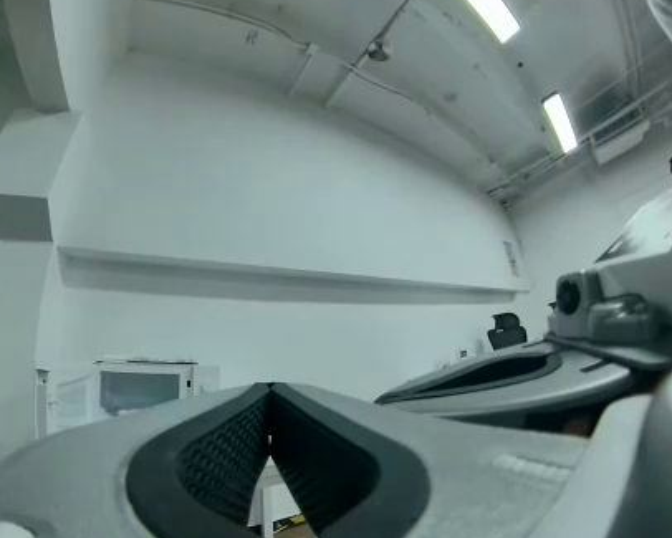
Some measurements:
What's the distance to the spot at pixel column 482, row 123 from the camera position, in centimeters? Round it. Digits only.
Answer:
288
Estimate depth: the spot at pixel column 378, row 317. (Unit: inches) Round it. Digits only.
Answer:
73
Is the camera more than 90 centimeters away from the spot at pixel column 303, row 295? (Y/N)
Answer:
Y
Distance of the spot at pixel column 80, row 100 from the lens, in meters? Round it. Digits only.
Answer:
0.70
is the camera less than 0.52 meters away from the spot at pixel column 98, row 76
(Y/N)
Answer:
N
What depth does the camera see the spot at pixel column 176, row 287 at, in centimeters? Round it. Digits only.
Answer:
109
